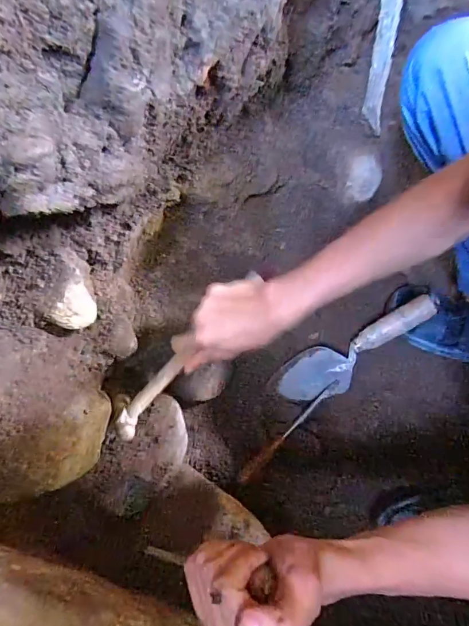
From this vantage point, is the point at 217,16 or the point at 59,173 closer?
the point at 59,173

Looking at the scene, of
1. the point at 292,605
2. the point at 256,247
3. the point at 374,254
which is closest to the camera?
the point at 292,605

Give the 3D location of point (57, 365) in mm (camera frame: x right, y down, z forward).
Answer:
(-182, 54, 406)

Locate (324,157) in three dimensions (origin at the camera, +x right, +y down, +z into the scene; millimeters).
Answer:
(141, -244, 619)

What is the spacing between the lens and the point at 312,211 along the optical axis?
2.064ft

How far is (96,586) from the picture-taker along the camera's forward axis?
1.106ft

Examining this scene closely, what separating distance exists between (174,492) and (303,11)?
24.48 inches

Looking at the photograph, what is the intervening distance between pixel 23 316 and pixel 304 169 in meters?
0.447

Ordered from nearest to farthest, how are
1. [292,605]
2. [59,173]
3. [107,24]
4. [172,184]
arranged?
1. [292,605]
2. [107,24]
3. [59,173]
4. [172,184]

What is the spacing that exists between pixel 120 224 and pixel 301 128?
335 millimetres

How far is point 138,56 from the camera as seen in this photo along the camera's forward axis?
31.6 cm

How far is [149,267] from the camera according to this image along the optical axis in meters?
0.566

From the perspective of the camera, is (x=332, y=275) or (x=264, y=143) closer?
(x=332, y=275)

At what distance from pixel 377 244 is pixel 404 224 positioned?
1.30 inches

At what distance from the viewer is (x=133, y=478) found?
47.7 centimetres

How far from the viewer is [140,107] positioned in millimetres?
341

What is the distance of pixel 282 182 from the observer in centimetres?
60.5

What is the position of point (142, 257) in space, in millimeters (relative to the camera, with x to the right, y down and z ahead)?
(-130, -79, 555)

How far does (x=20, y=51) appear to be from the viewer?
272 mm

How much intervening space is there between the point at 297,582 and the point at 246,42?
0.469m

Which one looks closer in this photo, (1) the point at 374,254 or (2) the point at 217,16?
(2) the point at 217,16

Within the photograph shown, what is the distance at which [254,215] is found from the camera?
0.610m

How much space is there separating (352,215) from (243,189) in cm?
19.4
